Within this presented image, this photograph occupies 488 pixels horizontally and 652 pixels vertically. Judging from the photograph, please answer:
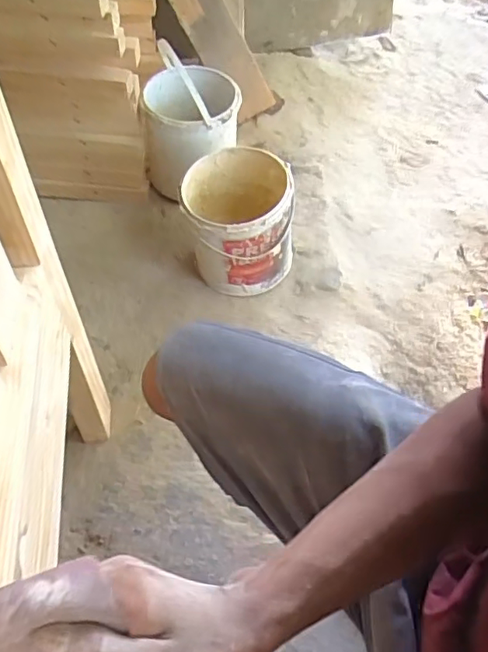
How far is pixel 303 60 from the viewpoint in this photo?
1.36m

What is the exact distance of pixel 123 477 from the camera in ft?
2.69

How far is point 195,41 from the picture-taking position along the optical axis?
116.8 centimetres

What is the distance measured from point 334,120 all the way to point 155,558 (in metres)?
0.99

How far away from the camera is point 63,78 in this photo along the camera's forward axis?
915 millimetres

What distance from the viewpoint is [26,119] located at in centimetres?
100.7

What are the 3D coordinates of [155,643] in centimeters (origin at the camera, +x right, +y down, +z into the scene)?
(-4.3, 15.5, 29.0)

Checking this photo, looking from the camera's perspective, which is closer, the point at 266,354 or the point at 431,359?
the point at 266,354

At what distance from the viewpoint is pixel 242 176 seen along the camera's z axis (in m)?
0.98

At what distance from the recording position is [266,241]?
90.6cm

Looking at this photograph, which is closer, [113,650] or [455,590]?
[113,650]

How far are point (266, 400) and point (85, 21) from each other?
0.65 meters

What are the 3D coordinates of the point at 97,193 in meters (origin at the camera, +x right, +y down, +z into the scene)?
(-0.292, -0.264, 1.120)

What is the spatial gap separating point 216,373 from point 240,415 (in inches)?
1.73

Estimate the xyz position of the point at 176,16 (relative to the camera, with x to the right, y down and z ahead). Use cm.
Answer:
(-13.9, -63.2, 112.8)

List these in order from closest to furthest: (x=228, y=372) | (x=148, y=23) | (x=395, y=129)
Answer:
1. (x=228, y=372)
2. (x=148, y=23)
3. (x=395, y=129)

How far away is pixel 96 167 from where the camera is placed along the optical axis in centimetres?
107.9

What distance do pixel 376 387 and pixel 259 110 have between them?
904 mm

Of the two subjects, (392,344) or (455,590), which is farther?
(392,344)

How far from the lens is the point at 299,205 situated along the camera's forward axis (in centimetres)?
109.7

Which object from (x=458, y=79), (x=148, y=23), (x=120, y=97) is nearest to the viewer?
(x=120, y=97)

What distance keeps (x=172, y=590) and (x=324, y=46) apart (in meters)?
1.41

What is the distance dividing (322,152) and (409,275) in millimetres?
331
